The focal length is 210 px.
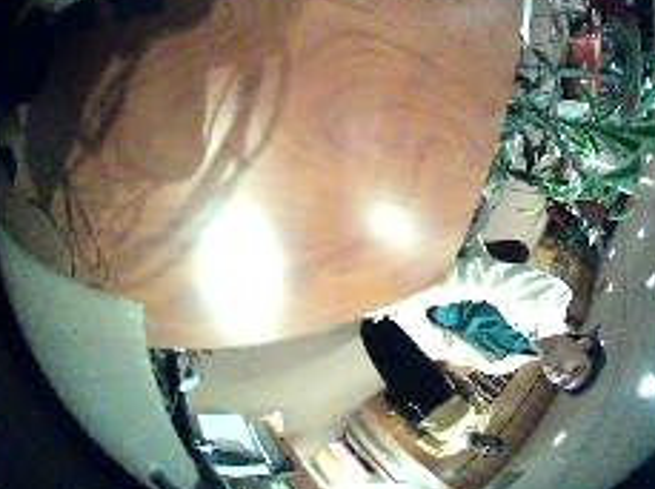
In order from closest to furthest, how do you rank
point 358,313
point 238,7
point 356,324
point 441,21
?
point 238,7 < point 441,21 < point 358,313 < point 356,324

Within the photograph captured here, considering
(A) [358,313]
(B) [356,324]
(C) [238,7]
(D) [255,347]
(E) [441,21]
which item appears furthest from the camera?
(B) [356,324]

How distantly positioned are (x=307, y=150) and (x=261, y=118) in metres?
0.03

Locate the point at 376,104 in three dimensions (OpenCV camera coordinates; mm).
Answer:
(30, -90, 117)

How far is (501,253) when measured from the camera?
2.177 ft

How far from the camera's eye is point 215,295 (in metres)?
0.16

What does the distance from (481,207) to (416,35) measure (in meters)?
0.33

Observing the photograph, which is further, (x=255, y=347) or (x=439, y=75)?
(x=255, y=347)

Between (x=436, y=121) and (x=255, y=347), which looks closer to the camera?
(x=436, y=121)

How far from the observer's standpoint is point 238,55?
0.250 feet

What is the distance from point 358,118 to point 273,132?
56 millimetres

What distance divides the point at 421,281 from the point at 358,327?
170.2cm

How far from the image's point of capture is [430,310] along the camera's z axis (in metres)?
0.69

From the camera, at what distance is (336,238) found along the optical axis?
6.73 inches

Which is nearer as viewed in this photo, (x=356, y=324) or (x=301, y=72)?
(x=301, y=72)

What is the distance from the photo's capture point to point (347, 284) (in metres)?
0.21

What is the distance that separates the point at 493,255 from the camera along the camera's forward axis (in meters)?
0.68

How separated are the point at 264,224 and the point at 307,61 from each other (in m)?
0.10

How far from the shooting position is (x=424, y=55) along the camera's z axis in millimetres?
104

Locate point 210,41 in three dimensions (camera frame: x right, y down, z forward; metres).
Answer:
(-0.064, -0.087, 0.067)

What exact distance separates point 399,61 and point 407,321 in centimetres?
76.7

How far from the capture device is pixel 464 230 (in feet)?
0.88

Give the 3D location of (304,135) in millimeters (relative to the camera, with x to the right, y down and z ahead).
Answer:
(-15, -61, 114)
